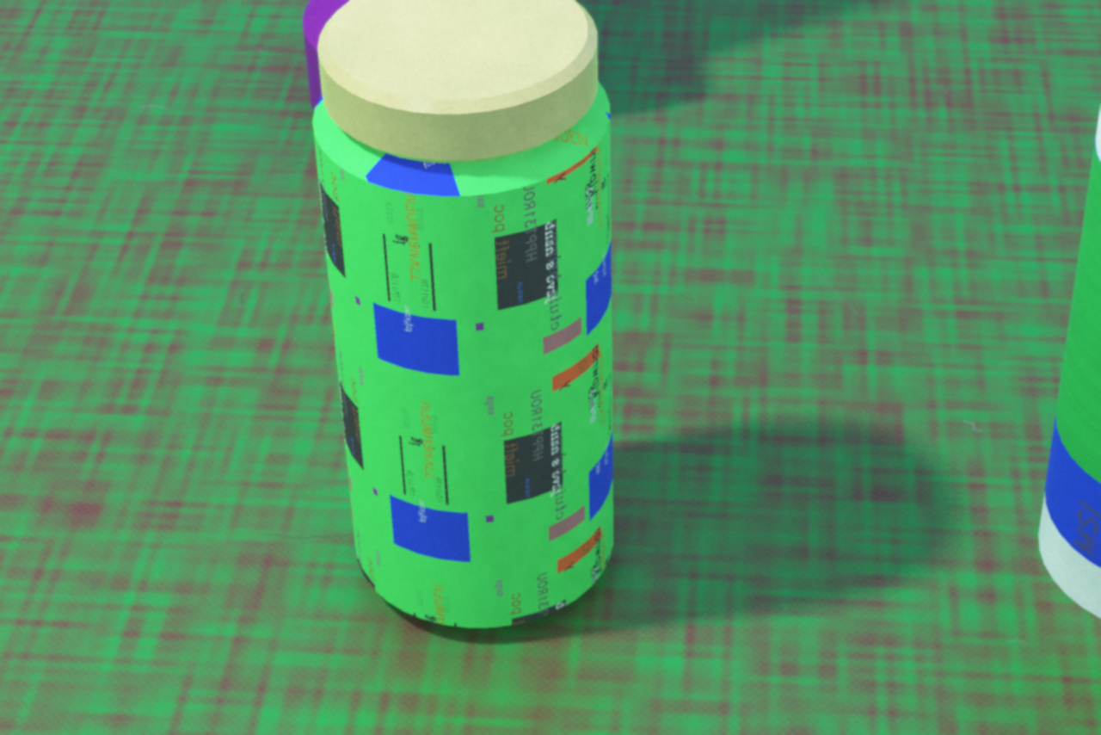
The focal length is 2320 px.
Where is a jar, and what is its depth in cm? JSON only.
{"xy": [470, 299], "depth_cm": 49.0}
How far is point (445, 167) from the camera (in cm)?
47.4
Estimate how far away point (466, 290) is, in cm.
48.8
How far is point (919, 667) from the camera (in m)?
0.54
